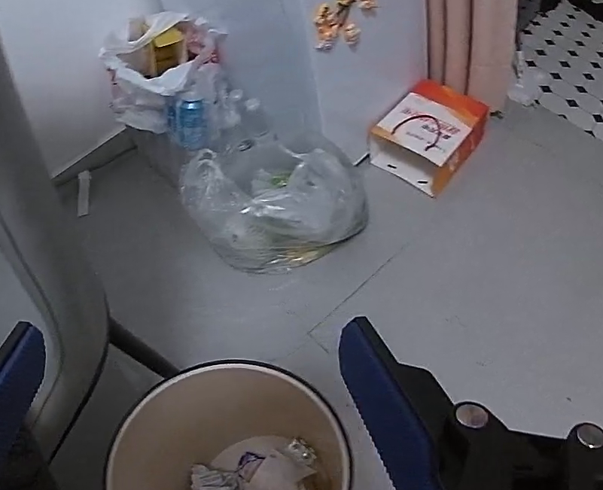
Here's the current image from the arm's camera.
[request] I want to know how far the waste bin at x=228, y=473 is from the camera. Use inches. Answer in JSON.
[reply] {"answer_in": 23}
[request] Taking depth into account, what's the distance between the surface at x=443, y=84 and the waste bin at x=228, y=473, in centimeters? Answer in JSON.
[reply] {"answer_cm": 107}
